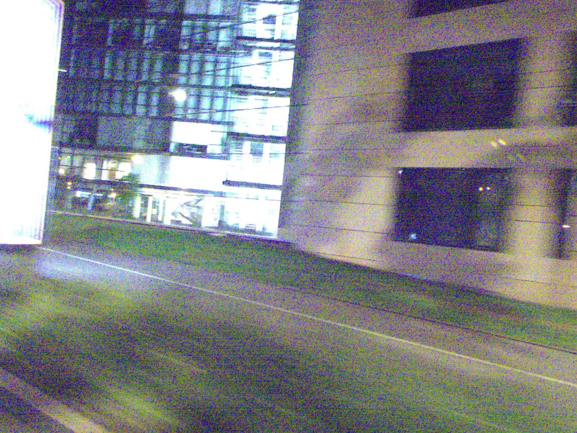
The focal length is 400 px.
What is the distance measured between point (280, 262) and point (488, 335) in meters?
4.77

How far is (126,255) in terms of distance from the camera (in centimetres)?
1041

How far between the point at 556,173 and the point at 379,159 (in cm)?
459

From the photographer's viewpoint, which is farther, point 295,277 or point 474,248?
point 474,248

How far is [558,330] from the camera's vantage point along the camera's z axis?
21.9 ft

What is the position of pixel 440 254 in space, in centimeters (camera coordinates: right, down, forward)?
(441, 107, 1191)

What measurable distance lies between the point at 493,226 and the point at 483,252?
86cm

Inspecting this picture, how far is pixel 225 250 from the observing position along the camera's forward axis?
10.6 m

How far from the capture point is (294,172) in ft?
55.4

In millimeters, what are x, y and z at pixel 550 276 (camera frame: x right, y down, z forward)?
(6734, 1489, 10700)

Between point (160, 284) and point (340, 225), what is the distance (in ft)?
24.4

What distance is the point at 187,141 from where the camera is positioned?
4040 centimetres

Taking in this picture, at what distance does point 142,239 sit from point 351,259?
21.8ft

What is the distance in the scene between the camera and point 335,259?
1299 centimetres

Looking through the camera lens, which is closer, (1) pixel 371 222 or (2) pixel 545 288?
(2) pixel 545 288

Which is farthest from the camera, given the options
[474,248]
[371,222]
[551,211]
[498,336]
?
[371,222]

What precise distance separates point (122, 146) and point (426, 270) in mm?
37121

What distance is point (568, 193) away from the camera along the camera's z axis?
11.2 metres

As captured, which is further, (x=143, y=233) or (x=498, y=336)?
(x=143, y=233)

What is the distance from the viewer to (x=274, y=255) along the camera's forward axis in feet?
35.5

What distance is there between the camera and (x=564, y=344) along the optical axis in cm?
639

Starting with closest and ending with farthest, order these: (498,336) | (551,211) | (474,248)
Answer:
(498,336), (551,211), (474,248)

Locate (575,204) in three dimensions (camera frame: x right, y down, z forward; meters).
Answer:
(7.28, -0.28, 10.68)
